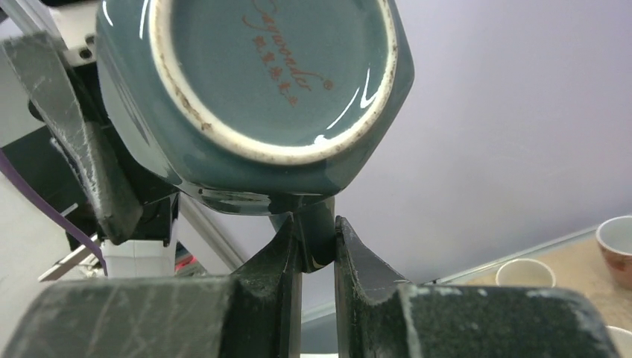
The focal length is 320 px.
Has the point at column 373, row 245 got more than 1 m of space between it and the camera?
no
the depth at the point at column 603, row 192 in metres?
0.637 m
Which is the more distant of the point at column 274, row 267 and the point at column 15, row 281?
the point at column 15, row 281
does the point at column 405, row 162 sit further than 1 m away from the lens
no
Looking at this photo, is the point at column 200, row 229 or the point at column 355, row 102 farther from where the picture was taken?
the point at column 200, row 229
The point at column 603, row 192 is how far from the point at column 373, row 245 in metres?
0.470 m
